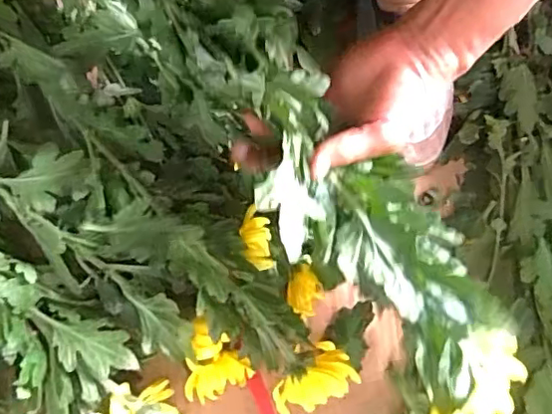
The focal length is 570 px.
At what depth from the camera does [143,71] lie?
49.0 cm

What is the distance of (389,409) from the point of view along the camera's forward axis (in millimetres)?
482

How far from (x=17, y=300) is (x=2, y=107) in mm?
162

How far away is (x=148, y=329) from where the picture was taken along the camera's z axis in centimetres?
43.9

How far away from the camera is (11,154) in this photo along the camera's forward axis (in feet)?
1.54

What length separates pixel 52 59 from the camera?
0.48 metres

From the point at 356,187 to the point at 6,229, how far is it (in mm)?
298

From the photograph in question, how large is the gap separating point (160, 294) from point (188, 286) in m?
0.02

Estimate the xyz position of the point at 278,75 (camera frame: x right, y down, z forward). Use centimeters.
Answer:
(0.2, -9.1, 38.2)

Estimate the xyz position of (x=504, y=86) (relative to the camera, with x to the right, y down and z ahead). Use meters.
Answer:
(0.208, -0.110, 0.497)

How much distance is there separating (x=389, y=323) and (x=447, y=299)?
14.4cm

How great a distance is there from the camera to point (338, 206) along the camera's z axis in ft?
1.25

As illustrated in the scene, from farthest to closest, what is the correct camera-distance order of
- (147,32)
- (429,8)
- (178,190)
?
(178,190) > (147,32) > (429,8)

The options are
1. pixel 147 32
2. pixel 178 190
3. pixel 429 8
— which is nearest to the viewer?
pixel 429 8

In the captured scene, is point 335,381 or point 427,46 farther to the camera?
point 335,381

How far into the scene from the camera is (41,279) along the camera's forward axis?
1.528 ft

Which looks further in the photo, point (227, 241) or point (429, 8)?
point (227, 241)

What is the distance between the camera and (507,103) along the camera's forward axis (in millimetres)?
492

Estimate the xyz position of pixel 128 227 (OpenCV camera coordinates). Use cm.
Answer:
(-11.1, 1.4, 43.4)

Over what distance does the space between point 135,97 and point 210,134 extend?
7.4 centimetres

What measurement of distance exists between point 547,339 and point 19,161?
44.5cm

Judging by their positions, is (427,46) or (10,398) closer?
(427,46)

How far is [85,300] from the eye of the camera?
18.13 inches
